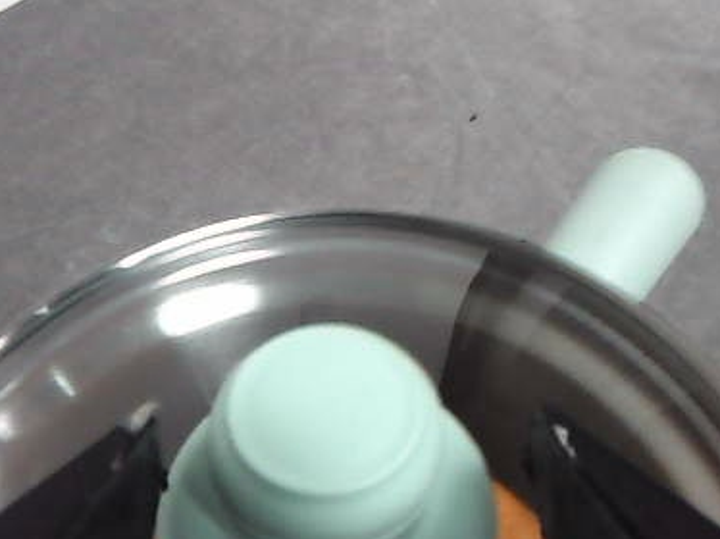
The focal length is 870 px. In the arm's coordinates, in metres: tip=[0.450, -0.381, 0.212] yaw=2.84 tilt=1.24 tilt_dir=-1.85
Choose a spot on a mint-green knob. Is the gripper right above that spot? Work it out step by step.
Mint-green knob: at (328, 497)
Spot straight below the gripper: (352, 438)
Offset right in the image ≈ -0.003 m
Offset up in the image ≈ -0.015 m
Image right, in the arm's axes = (cos(yaw), sin(yaw)) = (cos(2.84), sin(2.84)) = (-0.955, 0.297)
Image up, in the arm's axes = (-sin(yaw), cos(yaw)) = (-0.297, -0.955)
Move = offset right × image right + offset up × image up = -0.003 × (-0.955, 0.297) + (-0.015) × (-0.297, -0.955) = (0.007, 0.013) m
Target = tip + move = (0.450, -0.381) + (0.007, 0.013) = (0.457, -0.368) m
Distance to move = √(0.007² + 0.013²) = 0.015 m
Lined up (within 0.02 m)? 0.015 < 0.02, so yes
